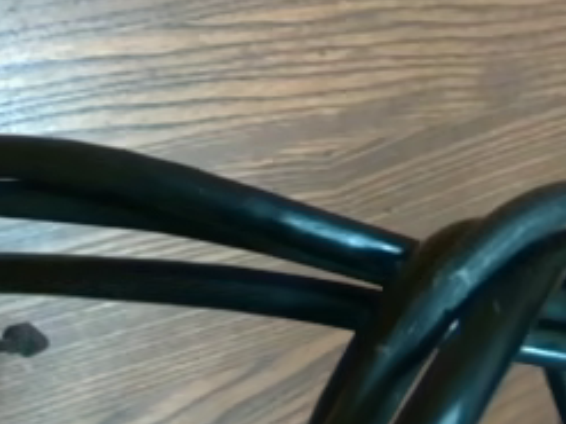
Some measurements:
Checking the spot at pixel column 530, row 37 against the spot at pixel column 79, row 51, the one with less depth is the spot at pixel column 79, row 51.
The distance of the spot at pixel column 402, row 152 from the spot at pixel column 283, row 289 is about 331 mm.
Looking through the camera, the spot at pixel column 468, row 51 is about 426 mm away.
